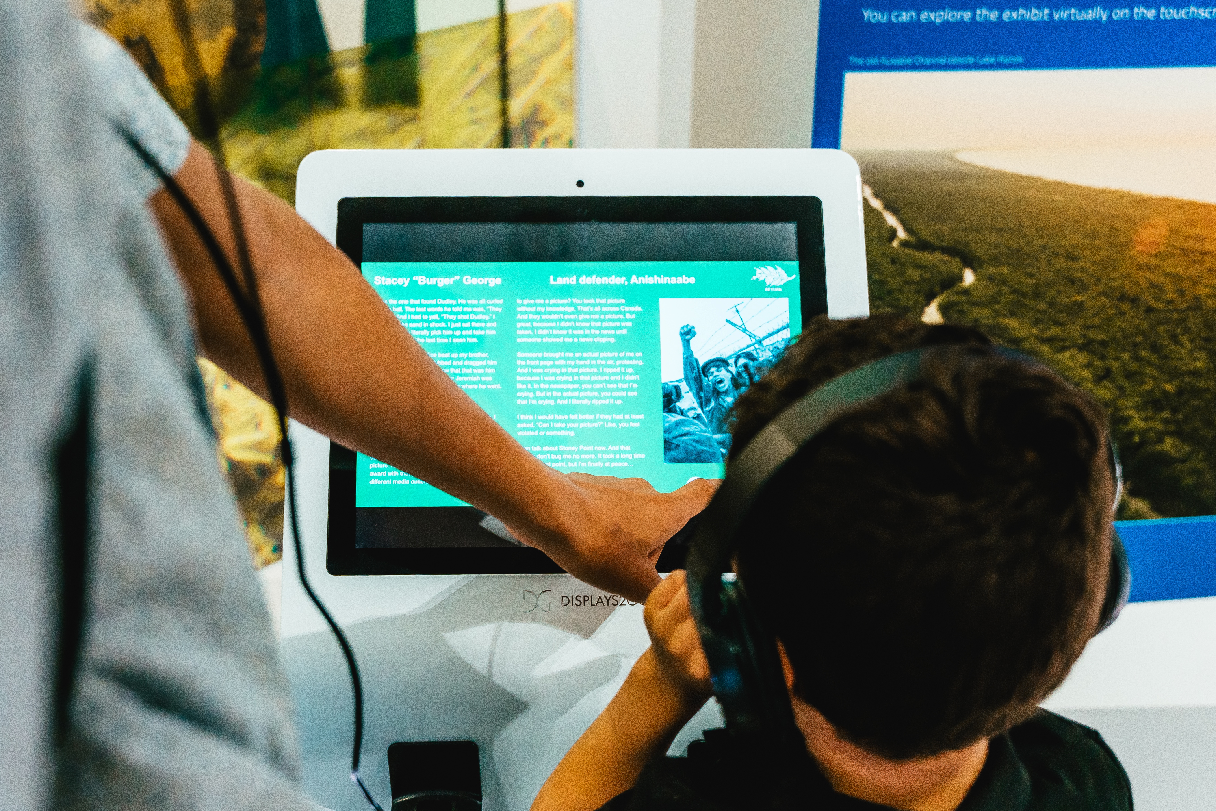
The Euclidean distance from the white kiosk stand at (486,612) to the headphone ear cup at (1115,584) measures 40 cm.
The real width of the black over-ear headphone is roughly 18 cm.
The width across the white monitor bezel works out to 40 cm.
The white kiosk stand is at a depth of 68 cm.
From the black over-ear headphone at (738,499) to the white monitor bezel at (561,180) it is 39 cm.
